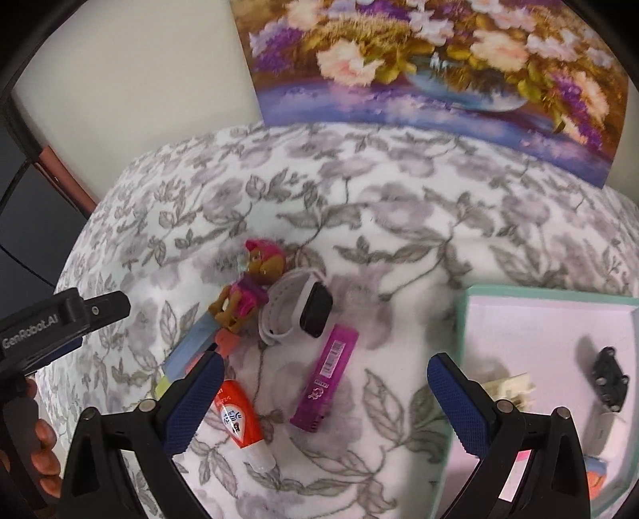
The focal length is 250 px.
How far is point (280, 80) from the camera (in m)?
0.269
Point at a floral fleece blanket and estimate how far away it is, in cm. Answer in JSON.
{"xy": [407, 216], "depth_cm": 20.5}
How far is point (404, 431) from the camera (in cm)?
14.1
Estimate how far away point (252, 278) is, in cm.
17.8
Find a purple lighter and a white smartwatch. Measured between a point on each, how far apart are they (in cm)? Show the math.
Purple lighter: at (314, 406), depth ≈ 15.3 cm
White smartwatch: at (298, 307), depth ≈ 16.3 cm
Gap across the image ≈ 6.9 cm
Depth gap = 16.3 - 15.3 = 1.0 cm
Total distance = sqrt(gap across the image^2 + depth gap^2) = sqrt(6.9^2 + 1.0^2) = 7.0 cm
